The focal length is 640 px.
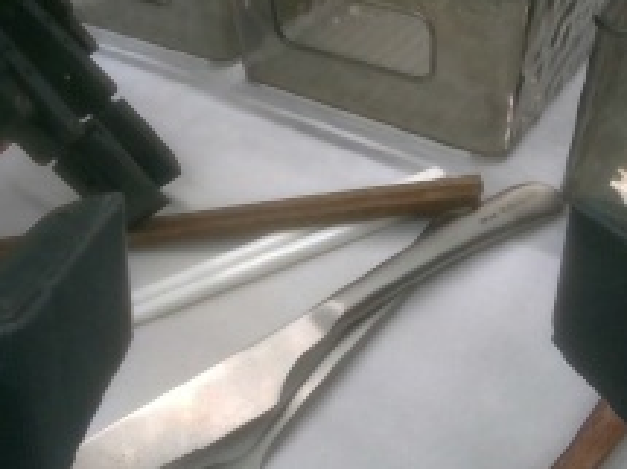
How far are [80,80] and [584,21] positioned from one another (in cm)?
22.5

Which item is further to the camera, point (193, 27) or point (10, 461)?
point (193, 27)

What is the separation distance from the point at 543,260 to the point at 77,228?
0.625ft

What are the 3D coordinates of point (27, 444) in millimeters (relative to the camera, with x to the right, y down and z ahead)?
(-30, 22, 67)

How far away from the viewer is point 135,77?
354 millimetres

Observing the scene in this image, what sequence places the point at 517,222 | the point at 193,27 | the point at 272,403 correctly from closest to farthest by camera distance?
the point at 272,403
the point at 517,222
the point at 193,27

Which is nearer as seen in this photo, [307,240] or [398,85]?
[307,240]

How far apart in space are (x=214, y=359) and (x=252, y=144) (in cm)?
11.9

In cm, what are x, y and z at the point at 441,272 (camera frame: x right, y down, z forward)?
(4.6, 1.3, 23.5)

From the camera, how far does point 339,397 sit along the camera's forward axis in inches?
8.00

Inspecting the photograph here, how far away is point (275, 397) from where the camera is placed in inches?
8.05

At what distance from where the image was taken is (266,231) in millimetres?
258

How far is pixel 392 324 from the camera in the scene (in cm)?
22.1

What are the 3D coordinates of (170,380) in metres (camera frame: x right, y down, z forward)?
(-0.048, 0.048, 0.214)

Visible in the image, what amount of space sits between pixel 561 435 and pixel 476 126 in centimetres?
12.9

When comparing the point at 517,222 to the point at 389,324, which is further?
the point at 517,222

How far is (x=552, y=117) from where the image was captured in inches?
11.52

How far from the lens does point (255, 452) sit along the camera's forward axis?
0.19 metres

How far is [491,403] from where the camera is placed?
19.8 cm

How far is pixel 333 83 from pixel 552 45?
98 mm

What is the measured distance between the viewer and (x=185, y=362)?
0.22 meters

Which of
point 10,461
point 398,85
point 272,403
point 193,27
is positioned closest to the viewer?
point 10,461
